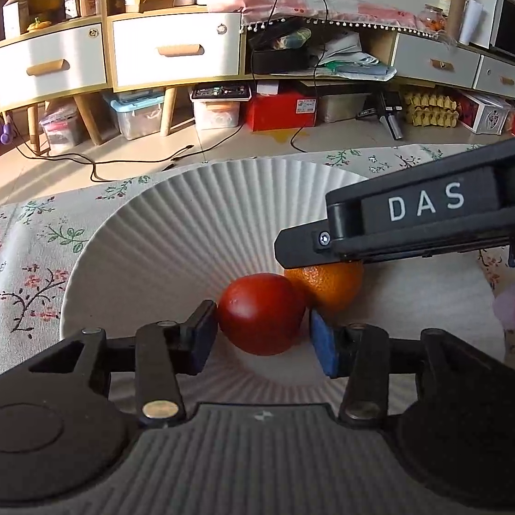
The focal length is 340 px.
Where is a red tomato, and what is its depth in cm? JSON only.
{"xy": [261, 307], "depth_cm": 13.5}
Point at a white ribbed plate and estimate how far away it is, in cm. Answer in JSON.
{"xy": [204, 228], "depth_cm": 19.3}
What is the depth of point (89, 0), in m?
0.739
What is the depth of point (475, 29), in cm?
101.3
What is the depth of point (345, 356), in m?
0.096
